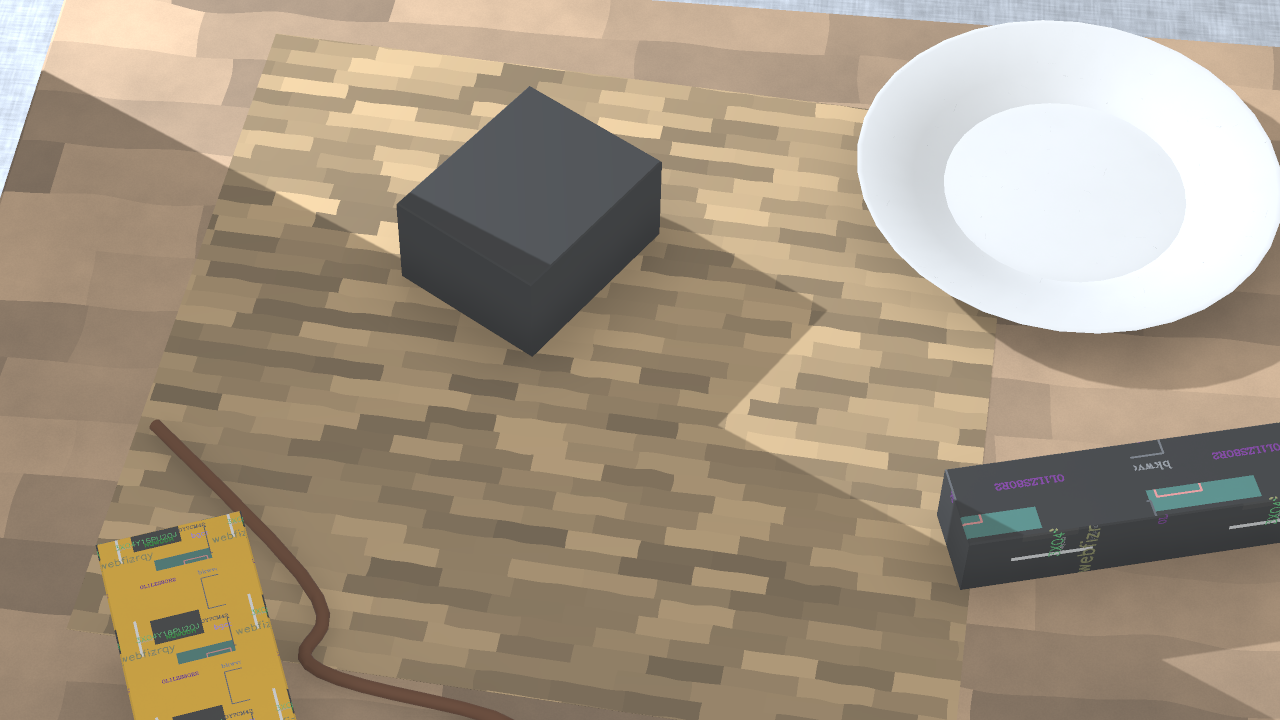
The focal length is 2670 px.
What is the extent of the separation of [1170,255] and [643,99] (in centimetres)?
30.8

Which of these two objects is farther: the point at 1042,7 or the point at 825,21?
the point at 1042,7

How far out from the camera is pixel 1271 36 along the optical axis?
2.872 meters

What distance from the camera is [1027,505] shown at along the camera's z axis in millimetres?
1294

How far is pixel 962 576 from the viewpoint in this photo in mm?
1301

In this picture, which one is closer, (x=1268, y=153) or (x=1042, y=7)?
(x=1268, y=153)

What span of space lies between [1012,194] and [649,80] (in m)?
0.218

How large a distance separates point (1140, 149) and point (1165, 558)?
0.276 m

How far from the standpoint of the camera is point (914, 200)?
57.33 inches

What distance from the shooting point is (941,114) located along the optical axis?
149.9cm

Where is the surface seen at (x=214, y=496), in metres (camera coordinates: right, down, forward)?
(-0.213, 0.068, 1.337)

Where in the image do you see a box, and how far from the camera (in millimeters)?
[530, 219], 1379 millimeters

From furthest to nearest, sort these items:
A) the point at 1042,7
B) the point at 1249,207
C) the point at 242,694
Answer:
the point at 1042,7 > the point at 1249,207 > the point at 242,694

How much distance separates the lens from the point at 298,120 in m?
1.501

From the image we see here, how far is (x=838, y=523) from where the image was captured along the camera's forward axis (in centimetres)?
133.4

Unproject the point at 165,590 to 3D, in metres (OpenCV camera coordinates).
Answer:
(-0.212, 0.103, 1.193)

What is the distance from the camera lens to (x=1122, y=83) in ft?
4.971

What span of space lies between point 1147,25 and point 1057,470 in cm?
166.1
